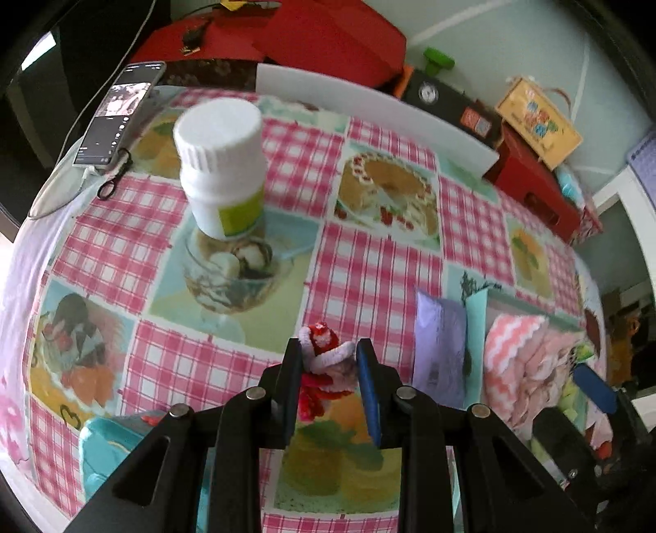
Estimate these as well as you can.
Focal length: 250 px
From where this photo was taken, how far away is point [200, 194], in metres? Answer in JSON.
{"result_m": 0.130}
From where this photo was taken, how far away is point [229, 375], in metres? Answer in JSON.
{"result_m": 0.156}
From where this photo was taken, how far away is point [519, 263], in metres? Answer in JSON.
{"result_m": 0.269}
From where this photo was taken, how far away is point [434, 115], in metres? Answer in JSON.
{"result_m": 0.287}
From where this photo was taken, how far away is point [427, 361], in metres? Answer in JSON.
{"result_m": 0.170}
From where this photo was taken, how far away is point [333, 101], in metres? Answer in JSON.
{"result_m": 0.298}
